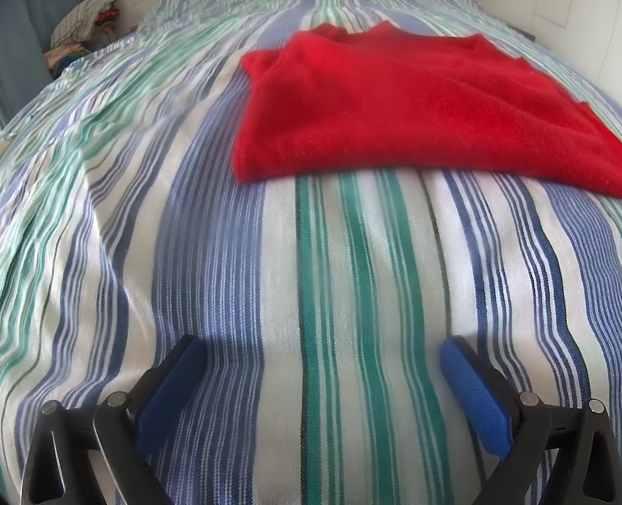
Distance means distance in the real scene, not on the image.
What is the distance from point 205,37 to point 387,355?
52.3 cm

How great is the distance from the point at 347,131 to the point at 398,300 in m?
0.087

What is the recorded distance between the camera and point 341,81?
0.147m

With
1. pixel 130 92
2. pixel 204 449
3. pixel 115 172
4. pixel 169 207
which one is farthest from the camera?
pixel 130 92

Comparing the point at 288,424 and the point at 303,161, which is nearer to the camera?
the point at 288,424

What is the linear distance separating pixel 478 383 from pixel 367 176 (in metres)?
0.095

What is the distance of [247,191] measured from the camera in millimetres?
120

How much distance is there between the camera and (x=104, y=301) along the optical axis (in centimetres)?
9.1

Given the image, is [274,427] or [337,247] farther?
[337,247]

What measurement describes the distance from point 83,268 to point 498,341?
0.183 metres

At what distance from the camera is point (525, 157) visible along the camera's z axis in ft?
0.367

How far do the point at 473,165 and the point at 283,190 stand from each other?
0.095 metres

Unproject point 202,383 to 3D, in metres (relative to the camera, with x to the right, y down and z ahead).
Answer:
(-0.040, 0.047, 0.087)

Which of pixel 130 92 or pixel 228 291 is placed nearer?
pixel 228 291

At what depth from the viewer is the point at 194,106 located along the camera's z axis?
0.174 metres

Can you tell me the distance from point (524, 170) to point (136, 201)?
0.207 meters

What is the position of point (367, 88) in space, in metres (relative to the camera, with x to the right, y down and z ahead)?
(0.032, -0.096, 0.139)

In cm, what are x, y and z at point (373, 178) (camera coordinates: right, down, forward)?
(2.8, -3.3, 11.9)

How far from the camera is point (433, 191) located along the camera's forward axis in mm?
113

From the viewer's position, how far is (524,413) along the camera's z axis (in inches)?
1.88

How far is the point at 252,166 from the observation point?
0.125 m

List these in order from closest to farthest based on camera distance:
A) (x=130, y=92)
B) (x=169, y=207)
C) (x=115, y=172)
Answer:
(x=169, y=207) → (x=115, y=172) → (x=130, y=92)

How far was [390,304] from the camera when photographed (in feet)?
0.309
